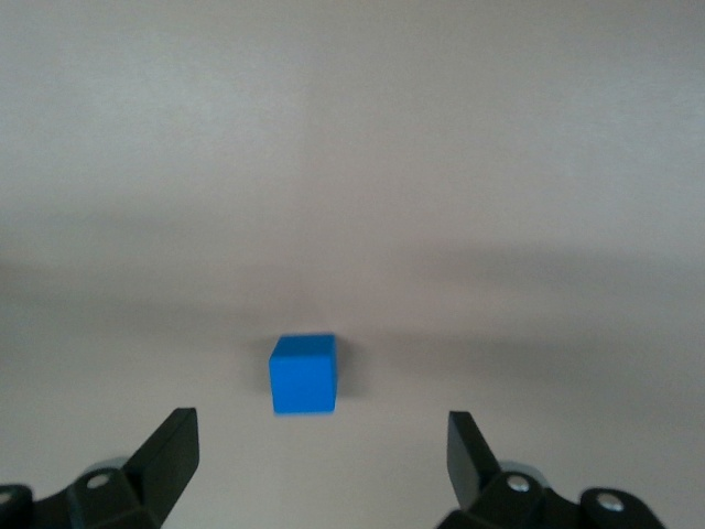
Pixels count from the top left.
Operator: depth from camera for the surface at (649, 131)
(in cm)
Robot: Somewhere near 32.0 cm.
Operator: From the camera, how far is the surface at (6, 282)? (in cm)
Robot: The camera is 37.5 cm from the surface at (6, 282).
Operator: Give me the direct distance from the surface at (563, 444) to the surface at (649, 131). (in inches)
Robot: roughly 10.8 in
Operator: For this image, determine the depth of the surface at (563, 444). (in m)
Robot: The depth is 0.383 m.
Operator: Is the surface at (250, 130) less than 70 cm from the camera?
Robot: Yes
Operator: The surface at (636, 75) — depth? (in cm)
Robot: Roughly 31.2 cm from the viewpoint.
